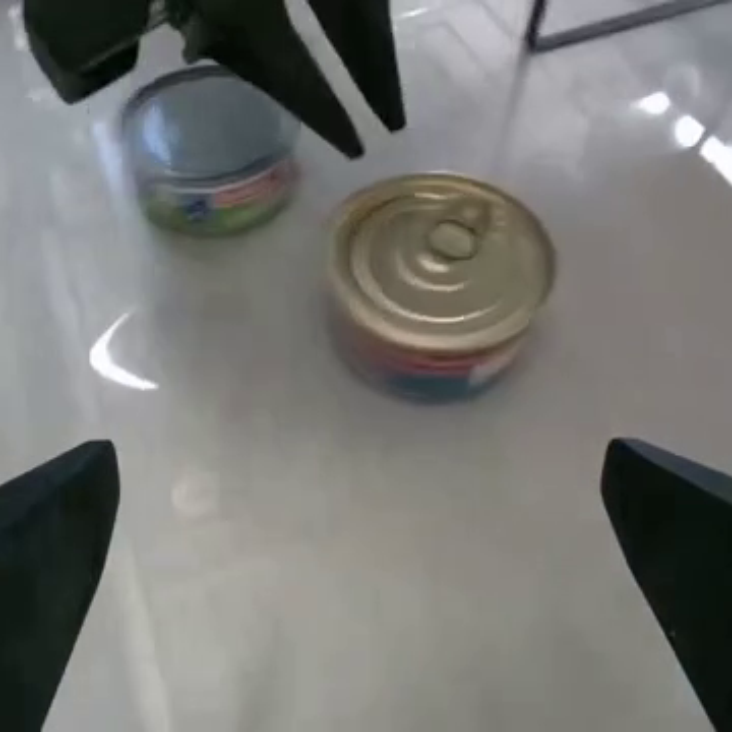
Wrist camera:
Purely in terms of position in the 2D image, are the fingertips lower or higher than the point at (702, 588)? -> higher
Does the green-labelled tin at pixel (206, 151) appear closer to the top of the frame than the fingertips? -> yes
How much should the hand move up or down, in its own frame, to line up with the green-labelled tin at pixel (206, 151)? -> 1.6 in up
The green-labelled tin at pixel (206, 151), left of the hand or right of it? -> left
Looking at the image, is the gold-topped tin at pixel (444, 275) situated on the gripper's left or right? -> right
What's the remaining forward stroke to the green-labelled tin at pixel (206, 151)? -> 8.6 in
